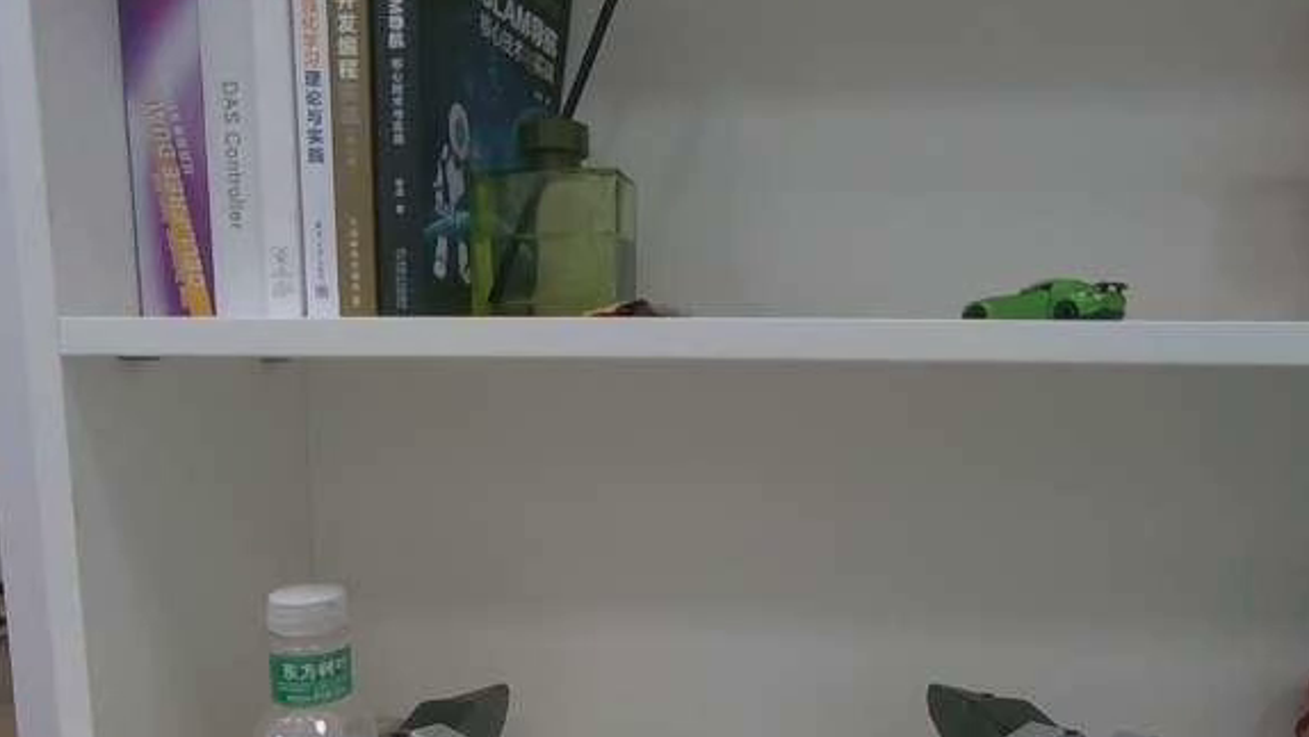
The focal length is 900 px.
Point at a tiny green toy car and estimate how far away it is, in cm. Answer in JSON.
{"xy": [1063, 300], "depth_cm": 44.6}
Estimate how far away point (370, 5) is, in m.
0.445
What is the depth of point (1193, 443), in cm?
62.3
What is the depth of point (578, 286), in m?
0.515
